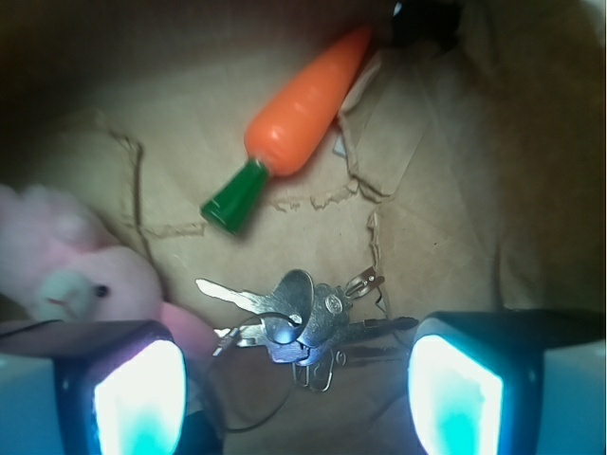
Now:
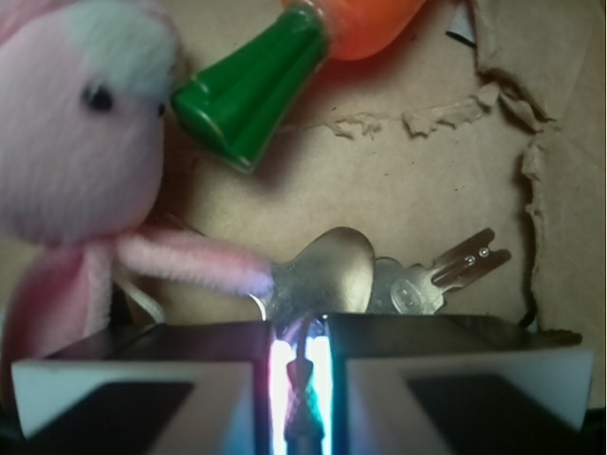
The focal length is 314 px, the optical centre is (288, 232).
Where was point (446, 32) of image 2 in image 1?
[332, 151]
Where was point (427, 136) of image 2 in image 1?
[323, 207]
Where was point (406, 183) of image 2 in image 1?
[314, 232]
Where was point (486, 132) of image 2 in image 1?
[354, 203]
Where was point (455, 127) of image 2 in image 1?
[338, 202]
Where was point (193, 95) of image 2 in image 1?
[214, 209]
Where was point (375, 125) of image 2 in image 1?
[296, 203]
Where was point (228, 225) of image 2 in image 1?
[222, 260]
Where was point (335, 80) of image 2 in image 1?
[275, 180]
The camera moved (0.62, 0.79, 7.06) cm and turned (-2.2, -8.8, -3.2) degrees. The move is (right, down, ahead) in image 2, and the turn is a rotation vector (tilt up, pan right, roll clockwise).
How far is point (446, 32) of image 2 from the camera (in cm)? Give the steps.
Match in image 1: (332, 151)
Lens distortion: too large to triangulate
Depth by eye ≈ 7.7 cm
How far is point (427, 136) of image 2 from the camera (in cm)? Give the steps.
Match in image 1: (323, 207)
Lens distortion: small
Without the rotation = (323, 207) rotated by (2.2, 8.8, 3.2) degrees = (375, 197)
Disparity in y = 197 - 136 = 61 px
Pixels from centre = 197 - 232 = -35 px
Depth = (focal length · move down - pixels from centre · move ahead) / disparity = (314 · 0.79 - (-35) · 7.06) / 61 = (248.06 - (-247.1)) / 61 = 495.16 / 61 = 8.1 cm
